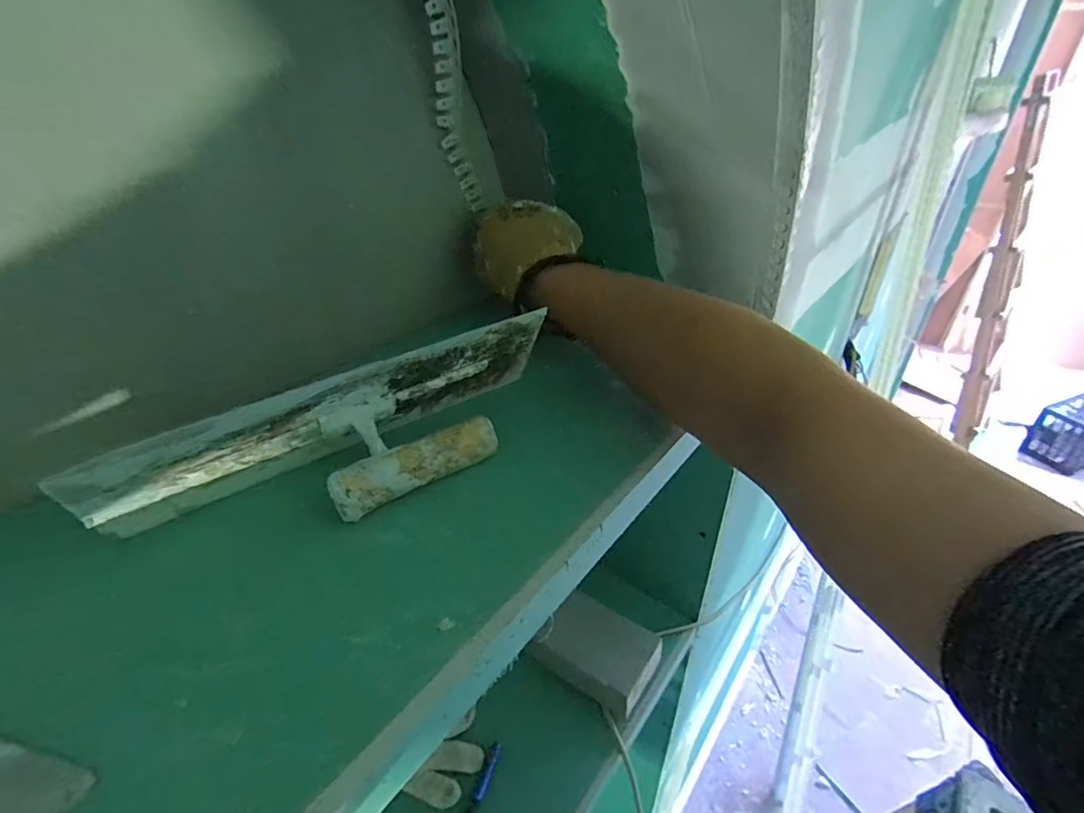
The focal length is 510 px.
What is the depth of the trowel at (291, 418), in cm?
32.6
